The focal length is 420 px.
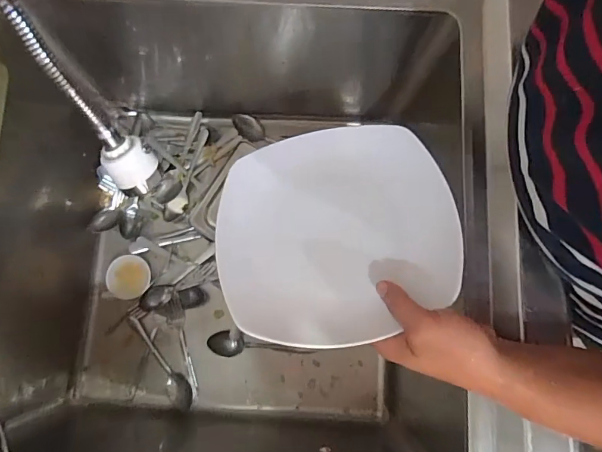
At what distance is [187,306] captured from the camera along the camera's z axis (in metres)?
0.68

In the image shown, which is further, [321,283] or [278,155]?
[278,155]

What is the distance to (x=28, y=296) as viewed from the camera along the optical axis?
65.9 cm

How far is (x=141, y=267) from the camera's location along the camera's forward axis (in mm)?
683

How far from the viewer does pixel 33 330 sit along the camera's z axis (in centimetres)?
65.7

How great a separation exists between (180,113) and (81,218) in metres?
0.25

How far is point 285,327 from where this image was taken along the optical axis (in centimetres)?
38.6

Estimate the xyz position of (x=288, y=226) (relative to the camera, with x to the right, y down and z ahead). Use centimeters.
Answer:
(-1.4, 0.1, 45.0)

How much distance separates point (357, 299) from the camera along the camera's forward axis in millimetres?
400

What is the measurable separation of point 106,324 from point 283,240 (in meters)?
0.42

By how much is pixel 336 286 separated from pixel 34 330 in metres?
0.54

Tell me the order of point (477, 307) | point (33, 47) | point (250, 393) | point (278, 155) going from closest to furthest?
1. point (33, 47)
2. point (477, 307)
3. point (278, 155)
4. point (250, 393)

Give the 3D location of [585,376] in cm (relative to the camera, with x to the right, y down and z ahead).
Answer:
(21.4, 11.4, 33.4)

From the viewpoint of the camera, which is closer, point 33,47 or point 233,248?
point 33,47

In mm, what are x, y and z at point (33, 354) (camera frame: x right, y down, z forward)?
(-430, 206, 651)

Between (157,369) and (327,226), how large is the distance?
43.3cm

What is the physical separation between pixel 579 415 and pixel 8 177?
857mm

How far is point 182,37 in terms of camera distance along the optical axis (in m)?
0.67

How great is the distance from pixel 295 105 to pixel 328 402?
1.593ft

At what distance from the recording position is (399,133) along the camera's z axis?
0.45 metres

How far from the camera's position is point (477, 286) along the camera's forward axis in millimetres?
422

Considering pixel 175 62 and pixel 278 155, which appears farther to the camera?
pixel 175 62

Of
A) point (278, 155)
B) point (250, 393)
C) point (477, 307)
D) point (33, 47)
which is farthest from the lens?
point (250, 393)
